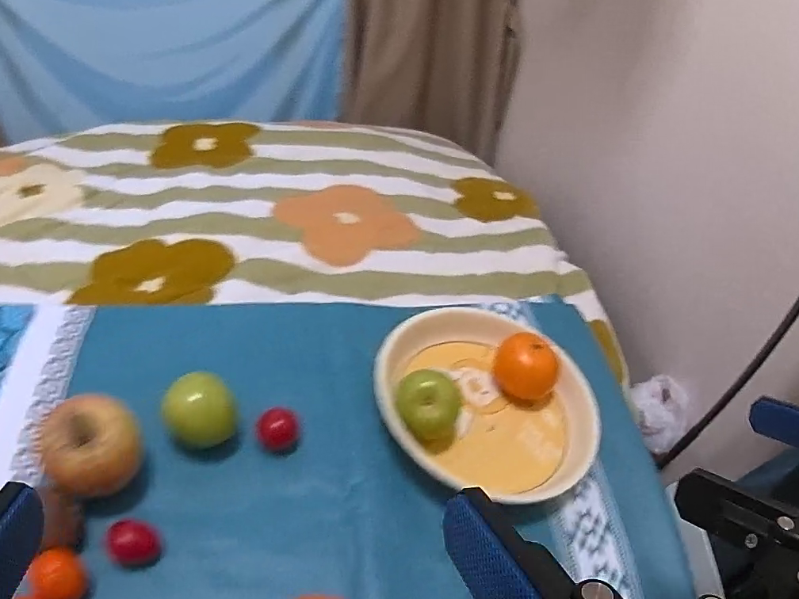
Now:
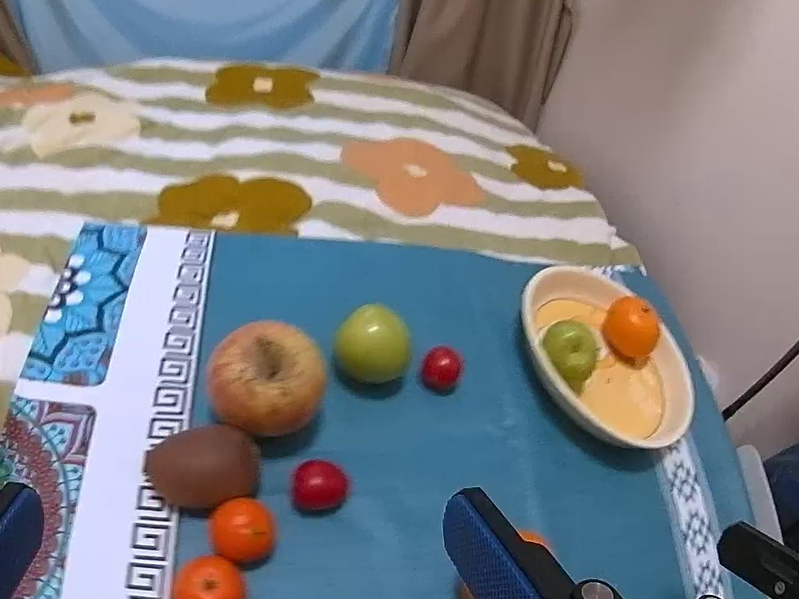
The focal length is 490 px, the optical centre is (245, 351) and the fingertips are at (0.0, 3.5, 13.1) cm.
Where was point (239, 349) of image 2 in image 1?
[56, 421]
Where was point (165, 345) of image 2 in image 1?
[31, 413]
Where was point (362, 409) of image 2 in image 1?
[192, 471]
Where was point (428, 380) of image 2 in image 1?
[264, 442]
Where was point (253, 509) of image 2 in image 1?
[66, 559]
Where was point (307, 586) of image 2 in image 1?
out of view
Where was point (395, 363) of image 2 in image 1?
[217, 428]
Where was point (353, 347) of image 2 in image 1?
[175, 415]
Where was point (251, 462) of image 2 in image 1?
[71, 519]
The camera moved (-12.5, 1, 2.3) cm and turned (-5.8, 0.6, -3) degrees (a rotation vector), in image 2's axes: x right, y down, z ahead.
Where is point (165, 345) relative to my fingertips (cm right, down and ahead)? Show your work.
In image 1: (31, 413)
Lens distortion: too large to triangulate
Depth by eye ~ 35.5 cm
Right of the camera = (x - centre x) * depth / focal length = (165 - 245) * 35.5 / 490 = -5.8 cm
Down from the camera = (y - centre y) * depth / focal length = (345 - 351) * 35.5 / 490 = -0.4 cm
Offset = (right, down, depth) - fingertips = (-5.8, -0.4, 35.5) - (0.0, 3.5, 13.1) = (-5.8, -3.9, 22.4) cm
Between the fingers? no
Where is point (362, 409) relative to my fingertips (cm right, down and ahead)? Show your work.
In image 1: (192, 471)
Lens distortion: small
Without the rotation = (192, 471) rotated by (5.8, -0.6, 3) degrees = (183, 417)
Parallax in x = 183 - 362 = -179 px
Pixels from centre = 183 - 245 = -62 px
Depth = (focal length * move right - pixels from centre * move ahead) / parallax = (490 * (-12.5) - (-62) * 2.3) / (-179) = (-6125 - (-142.6)) / (-179) = -5982.4 / (-179) = 33.4 cm
Right of the camera ~ 8.2 cm
Down from the camera ~ 4.1 cm
Offset = (right, down, depth) - fingertips = (8.2, 4.1, 33.4) - (0.0, 3.5, 13.1) = (8.2, 0.6, 20.3) cm
Between the fingers? no
